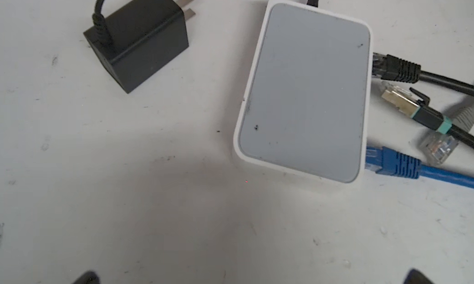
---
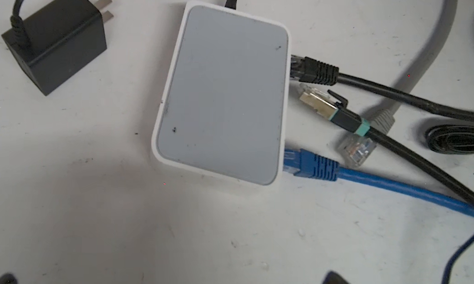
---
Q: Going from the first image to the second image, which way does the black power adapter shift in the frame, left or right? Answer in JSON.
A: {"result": "left"}
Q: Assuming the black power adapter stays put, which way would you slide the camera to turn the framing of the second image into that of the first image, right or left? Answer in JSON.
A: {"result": "left"}
